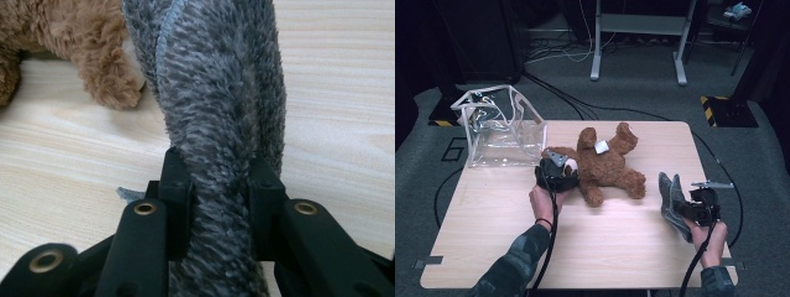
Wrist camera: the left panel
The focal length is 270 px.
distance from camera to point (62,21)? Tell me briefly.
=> About 0.214 m from the camera.
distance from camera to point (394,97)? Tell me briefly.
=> About 0.187 m from the camera.
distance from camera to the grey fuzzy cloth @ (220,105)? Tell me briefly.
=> About 0.081 m from the camera.
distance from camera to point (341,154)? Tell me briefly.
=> About 0.178 m from the camera.
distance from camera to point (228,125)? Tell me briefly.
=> About 0.082 m from the camera.
